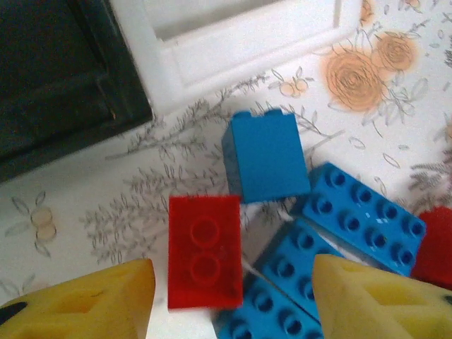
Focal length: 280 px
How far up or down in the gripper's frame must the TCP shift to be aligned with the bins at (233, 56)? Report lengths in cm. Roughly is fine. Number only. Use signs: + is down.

-6

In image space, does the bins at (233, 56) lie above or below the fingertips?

above

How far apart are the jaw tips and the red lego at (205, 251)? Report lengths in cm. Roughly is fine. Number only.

3

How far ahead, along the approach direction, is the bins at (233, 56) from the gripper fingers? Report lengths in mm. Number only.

66

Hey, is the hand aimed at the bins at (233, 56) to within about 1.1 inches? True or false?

false

